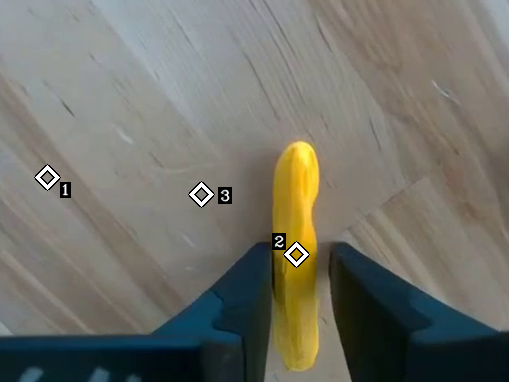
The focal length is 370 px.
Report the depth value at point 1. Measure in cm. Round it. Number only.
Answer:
11
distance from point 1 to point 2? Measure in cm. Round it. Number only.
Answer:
7
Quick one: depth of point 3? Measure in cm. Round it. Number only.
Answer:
11
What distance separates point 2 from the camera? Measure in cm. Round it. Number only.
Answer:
10
